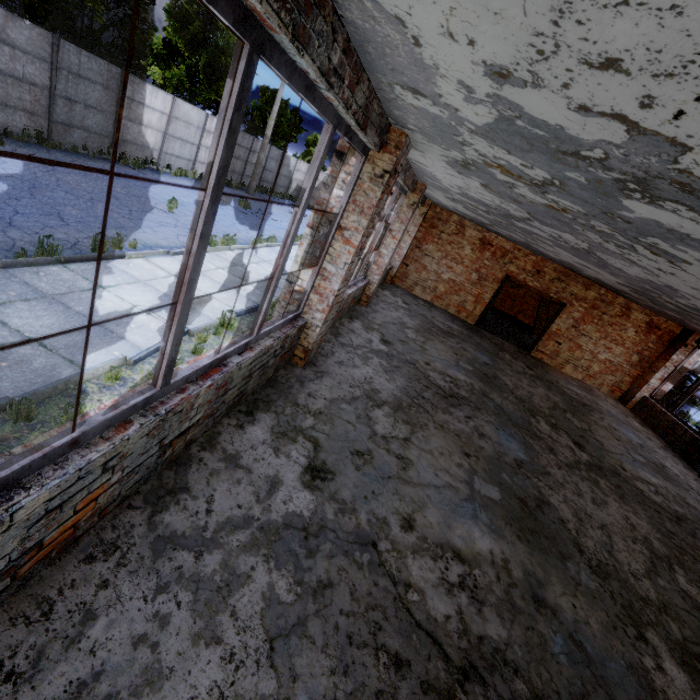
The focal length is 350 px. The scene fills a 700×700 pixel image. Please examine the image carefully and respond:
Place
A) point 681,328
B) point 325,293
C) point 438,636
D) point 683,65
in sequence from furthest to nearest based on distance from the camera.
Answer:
1. point 681,328
2. point 325,293
3. point 438,636
4. point 683,65

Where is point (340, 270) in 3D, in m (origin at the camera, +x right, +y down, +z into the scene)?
(-0.12, -1.02, 4.50)

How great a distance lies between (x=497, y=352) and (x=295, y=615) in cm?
1046

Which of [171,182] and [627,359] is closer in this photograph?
[627,359]

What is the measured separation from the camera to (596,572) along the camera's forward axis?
3.98 meters

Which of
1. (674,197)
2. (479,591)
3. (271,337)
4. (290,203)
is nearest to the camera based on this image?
(674,197)

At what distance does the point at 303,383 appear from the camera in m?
4.74

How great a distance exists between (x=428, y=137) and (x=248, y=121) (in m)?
39.2

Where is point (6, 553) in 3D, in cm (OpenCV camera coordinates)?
(-158, 93, 160)

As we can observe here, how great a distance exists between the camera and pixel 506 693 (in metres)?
2.44

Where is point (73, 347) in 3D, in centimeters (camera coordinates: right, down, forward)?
(-409, -4, 519)

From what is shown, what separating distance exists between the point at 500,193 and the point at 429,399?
3300mm

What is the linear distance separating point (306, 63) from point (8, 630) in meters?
3.22

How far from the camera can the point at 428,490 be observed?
12.9 ft

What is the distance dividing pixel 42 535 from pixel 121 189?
15058 mm

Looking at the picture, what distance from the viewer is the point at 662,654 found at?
336 cm

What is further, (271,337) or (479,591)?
(271,337)

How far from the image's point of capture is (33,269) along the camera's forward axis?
641 cm

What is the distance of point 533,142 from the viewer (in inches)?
91.5

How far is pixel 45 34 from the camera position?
12.6m

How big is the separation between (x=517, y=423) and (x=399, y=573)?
4880 mm

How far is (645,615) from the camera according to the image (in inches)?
147
